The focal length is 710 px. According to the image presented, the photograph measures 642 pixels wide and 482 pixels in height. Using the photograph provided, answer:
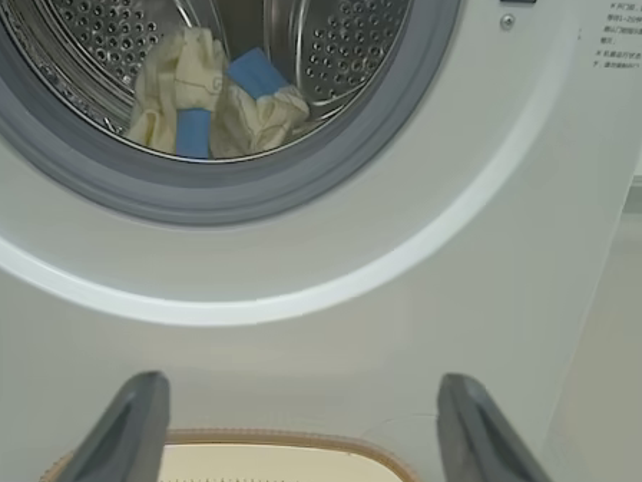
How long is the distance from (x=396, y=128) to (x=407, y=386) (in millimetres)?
212

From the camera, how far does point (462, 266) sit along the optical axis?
0.495m

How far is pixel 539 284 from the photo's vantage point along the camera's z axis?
50.3cm

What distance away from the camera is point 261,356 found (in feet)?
1.766

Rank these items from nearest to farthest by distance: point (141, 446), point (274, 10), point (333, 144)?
point (141, 446), point (333, 144), point (274, 10)

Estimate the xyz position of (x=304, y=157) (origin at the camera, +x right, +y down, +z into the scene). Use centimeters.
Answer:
(-1.1, -5.6, 47.7)

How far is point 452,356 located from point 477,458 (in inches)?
18.22

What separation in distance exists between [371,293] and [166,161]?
0.582ft

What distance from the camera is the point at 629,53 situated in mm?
420

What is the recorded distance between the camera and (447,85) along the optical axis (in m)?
0.449

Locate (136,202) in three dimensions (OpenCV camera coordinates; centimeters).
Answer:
(-12.9, -2.6, 49.2)

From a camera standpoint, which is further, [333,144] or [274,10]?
[274,10]

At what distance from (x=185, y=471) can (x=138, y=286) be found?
15.1cm

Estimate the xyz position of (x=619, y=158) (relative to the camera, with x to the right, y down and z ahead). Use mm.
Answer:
(189, -51, 452)

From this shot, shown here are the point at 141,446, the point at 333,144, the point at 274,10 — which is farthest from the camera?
the point at 274,10

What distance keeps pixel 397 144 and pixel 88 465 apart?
15.84 inches

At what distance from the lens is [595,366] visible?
0.851m

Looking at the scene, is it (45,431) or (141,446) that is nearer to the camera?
(141,446)

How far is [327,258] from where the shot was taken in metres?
0.512

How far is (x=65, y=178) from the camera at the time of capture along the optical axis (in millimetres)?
478

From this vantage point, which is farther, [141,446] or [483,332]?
[483,332]

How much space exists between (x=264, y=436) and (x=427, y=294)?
0.168 m

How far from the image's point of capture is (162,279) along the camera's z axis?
0.524 m
